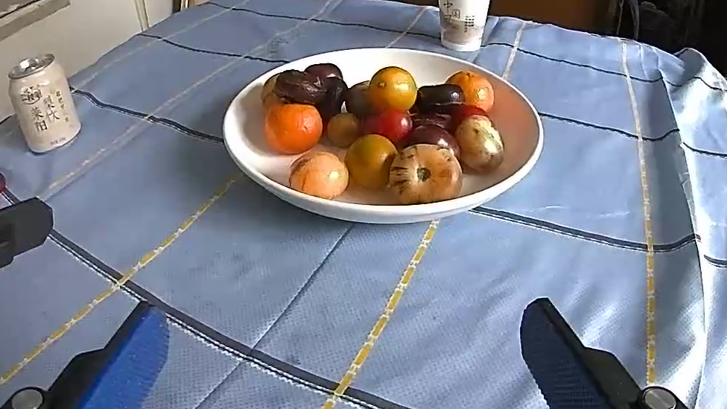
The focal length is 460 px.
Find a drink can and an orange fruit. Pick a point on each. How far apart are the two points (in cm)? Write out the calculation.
Drink can: at (39, 88), depth ≈ 36.9 cm
Orange fruit: at (291, 125), depth ≈ 34.9 cm
Gap in the image plane ≈ 26.2 cm
Depth gap = 36.9 − 34.9 = 2.0 cm
Distance = √(gap in the image plane² + depth gap²) = √(26.2² + 2.0²) = 26.3 cm
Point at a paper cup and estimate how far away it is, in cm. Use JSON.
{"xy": [465, 1], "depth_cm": 52.0}
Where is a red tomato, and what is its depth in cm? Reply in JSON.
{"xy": [395, 125], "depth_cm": 33.1}
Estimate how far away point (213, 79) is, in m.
0.520
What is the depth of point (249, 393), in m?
0.214
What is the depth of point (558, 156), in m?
0.373
